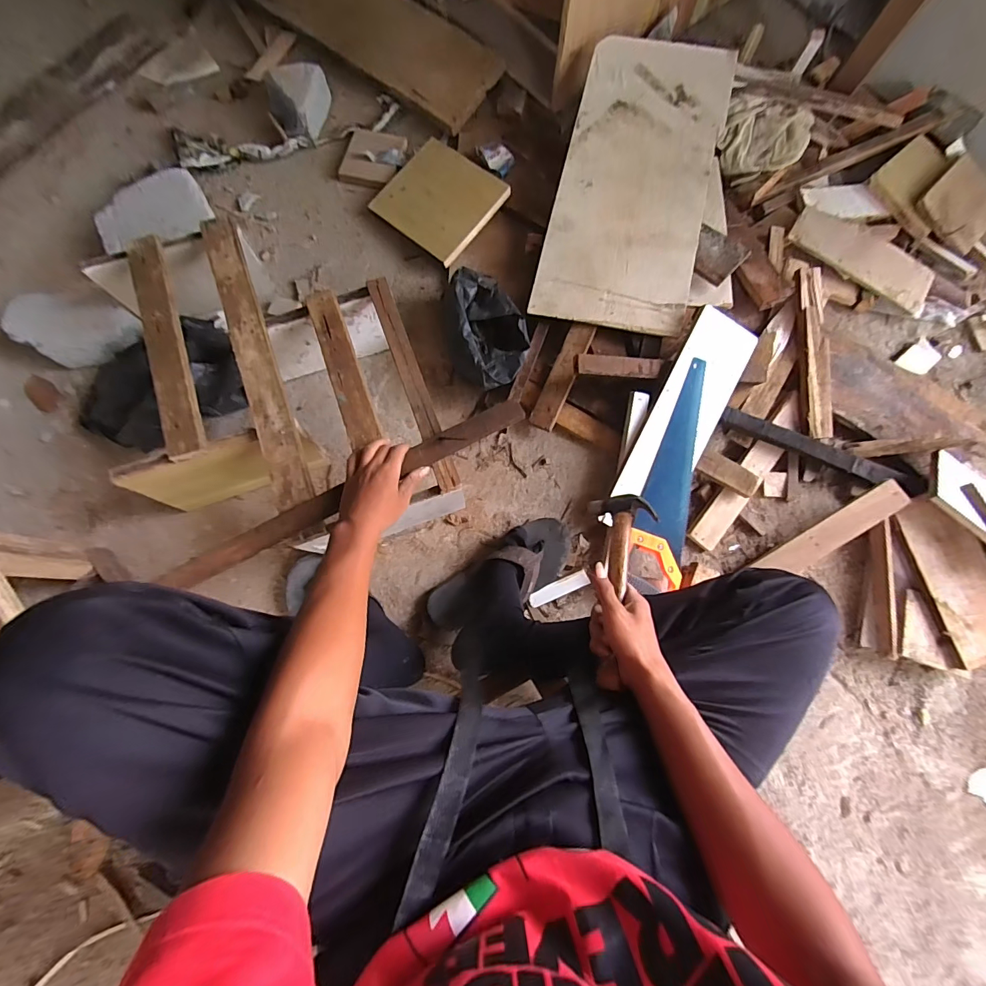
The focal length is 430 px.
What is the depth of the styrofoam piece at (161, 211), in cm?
82.8
